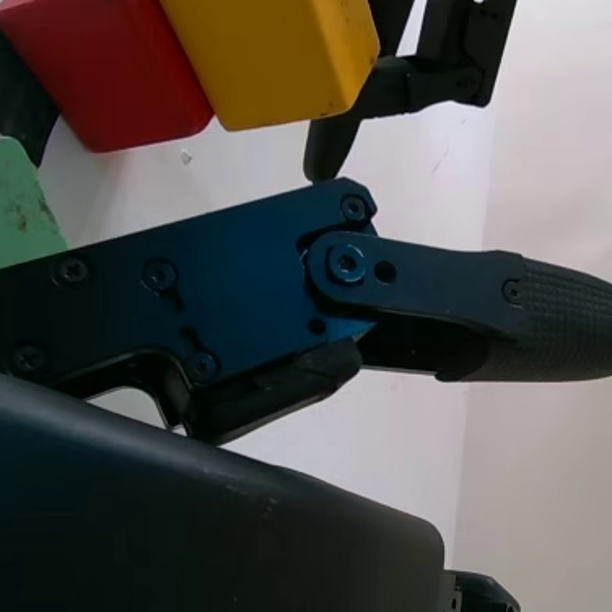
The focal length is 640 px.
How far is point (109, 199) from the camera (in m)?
0.225
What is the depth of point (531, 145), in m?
0.895
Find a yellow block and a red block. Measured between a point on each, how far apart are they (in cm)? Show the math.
Yellow block: pixel (282, 49), depth ≈ 17.8 cm
Red block: pixel (96, 41), depth ≈ 18.0 cm
Difference across the image ≈ 5.4 cm
Depth difference = 18.0 − 17.8 = 0.2 cm
Total distance = √(difference across the image² + depth difference²) = √(5.4² + 0.2²) = 5.4 cm
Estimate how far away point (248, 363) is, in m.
0.081
